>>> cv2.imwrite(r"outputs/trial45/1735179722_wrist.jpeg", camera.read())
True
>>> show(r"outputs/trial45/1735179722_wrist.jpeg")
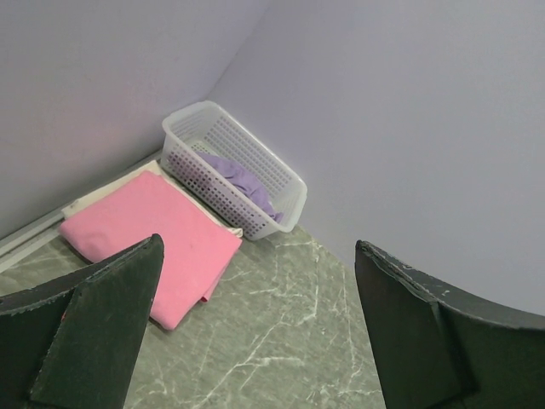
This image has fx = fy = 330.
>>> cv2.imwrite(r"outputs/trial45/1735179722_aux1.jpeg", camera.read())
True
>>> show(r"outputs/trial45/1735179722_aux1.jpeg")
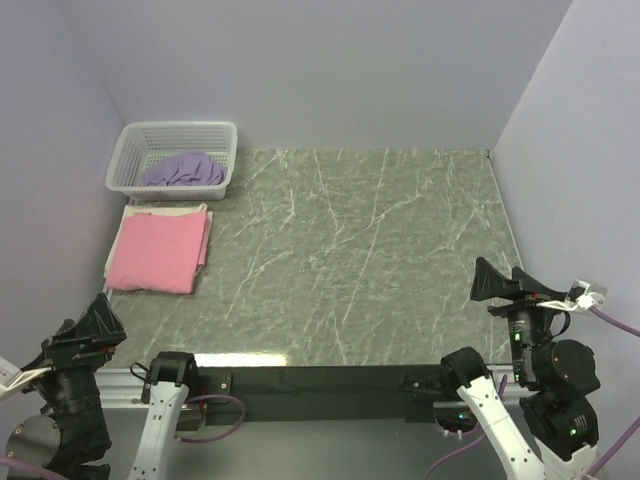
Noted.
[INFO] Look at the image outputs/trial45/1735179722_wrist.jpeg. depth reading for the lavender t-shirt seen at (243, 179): 778 millimeters.
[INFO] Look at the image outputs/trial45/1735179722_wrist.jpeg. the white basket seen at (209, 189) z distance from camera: 699 millimeters.
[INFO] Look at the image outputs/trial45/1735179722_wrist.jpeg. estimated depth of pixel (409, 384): 90 millimeters.
